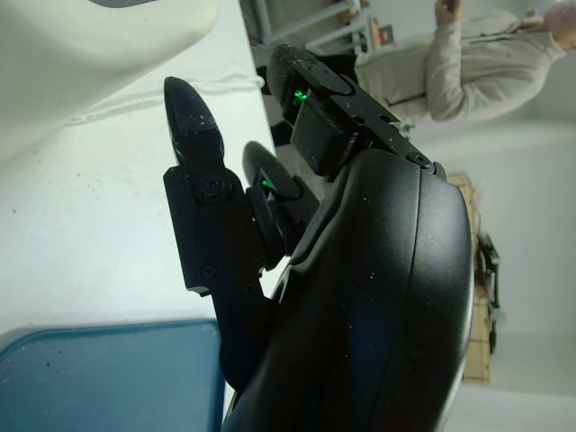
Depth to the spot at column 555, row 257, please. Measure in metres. 2.742 metres.
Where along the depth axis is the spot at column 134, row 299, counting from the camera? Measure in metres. 0.258 metres.
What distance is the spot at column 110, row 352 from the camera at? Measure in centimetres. 23.4 centimetres.
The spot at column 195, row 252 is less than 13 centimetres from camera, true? Yes.
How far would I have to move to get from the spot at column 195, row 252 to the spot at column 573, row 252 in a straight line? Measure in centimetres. 401.5 centimetres.
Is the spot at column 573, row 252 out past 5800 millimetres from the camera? No.
